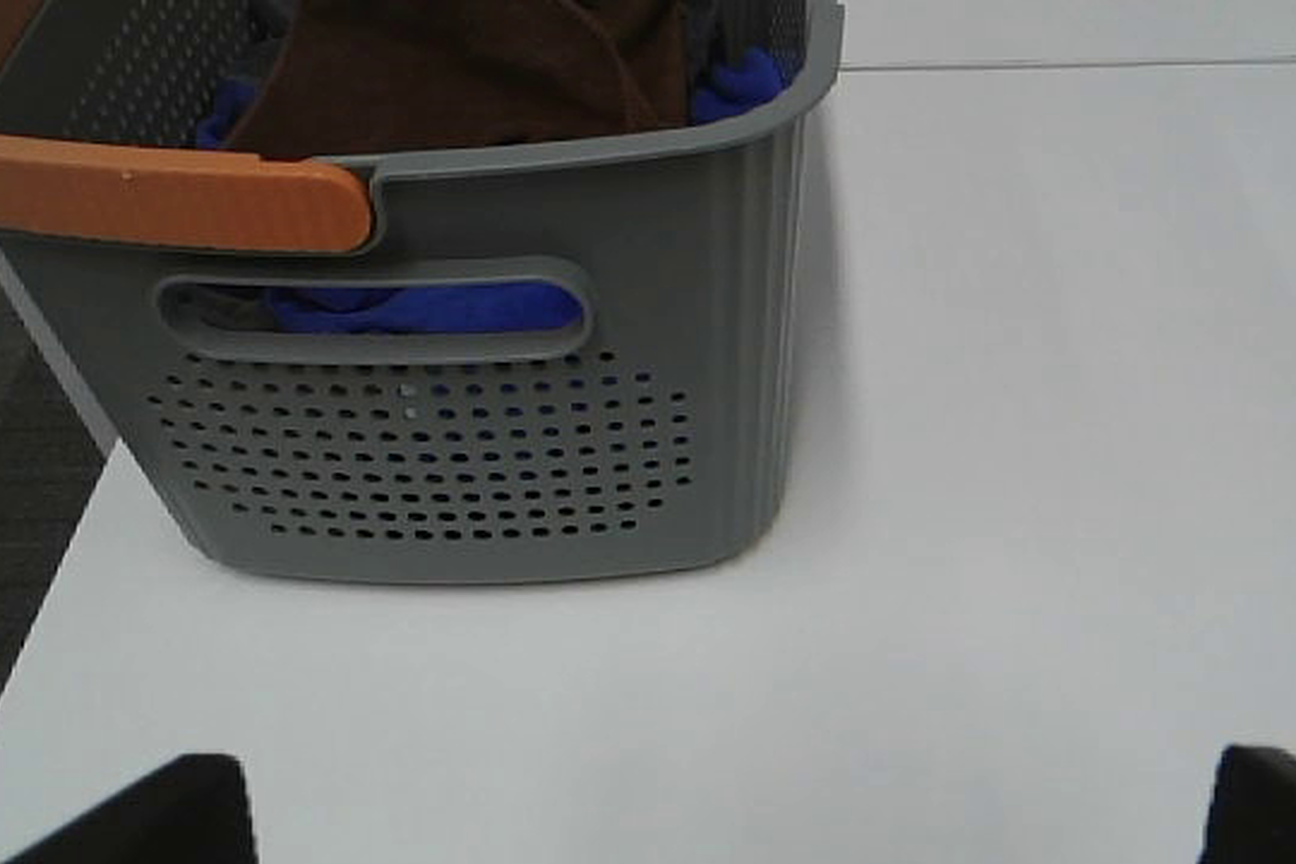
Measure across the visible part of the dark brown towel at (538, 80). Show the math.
True size ≈ 18.2 cm
Opposite edges: (267, 80), (687, 80)
Apparent size = 687 - 267 = 420 px
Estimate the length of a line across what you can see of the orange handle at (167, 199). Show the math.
True size ≈ 2.5 cm
Opposite edges: (164, 245), (172, 149)
Apparent size = sqrt((172 - 164)^2 + (245 - 149)^2) = 96 px
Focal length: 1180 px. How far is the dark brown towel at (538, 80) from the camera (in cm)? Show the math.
Depth = focal length * true size / apparent size = 1180 * 18.2 / 420 = 51.1 cm
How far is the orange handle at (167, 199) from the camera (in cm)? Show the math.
Depth = focal length * true size / apparent size = 1180 * 2.5 / 96 = 30.7 cm
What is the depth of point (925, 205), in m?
0.600
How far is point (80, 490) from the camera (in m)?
1.422
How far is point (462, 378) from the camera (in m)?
0.357
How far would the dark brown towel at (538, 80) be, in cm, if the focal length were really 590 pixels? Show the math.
Depth = focal length * true size / apparent size = 590 * 18.2 / 420 = 25.6 cm
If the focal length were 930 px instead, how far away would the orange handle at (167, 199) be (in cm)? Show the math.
Depth = focal length * true size / apparent size = 930 * 2.5 / 96 = 24.2 cm
